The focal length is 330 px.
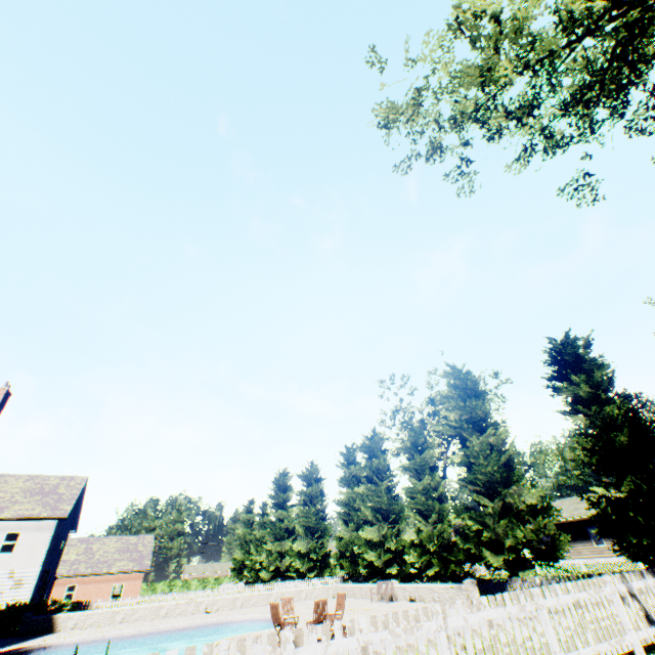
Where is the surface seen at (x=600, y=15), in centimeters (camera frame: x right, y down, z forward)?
(907, -1036, 1089)

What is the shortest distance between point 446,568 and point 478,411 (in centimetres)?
1012

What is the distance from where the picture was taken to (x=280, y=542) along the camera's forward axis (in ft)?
132

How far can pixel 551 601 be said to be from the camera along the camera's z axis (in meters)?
6.62

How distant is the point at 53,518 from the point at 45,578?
240 inches

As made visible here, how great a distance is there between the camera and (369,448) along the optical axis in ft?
95.6

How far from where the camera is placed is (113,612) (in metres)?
20.5

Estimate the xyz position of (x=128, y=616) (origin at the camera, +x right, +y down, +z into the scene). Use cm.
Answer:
(-1260, 1830, 2073)

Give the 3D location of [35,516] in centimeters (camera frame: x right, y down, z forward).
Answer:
(-2426, 1568, 2719)

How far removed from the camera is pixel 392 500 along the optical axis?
26.6m

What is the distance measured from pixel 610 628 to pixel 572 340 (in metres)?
15.6

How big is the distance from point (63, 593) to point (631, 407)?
5845 cm

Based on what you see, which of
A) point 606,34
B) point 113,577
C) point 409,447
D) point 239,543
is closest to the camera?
point 606,34

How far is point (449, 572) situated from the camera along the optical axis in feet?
71.3

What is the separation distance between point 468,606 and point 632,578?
5.71m

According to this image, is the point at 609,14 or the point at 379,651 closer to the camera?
the point at 379,651

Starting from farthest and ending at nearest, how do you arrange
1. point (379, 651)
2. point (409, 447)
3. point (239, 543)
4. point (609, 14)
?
point (239, 543) → point (409, 447) → point (609, 14) → point (379, 651)

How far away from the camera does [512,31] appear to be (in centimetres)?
809

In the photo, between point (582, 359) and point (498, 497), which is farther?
point (498, 497)

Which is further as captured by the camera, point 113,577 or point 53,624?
point 113,577

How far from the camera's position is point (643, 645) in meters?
7.74

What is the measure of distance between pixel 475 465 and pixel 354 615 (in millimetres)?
10669

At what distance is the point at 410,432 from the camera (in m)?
25.3
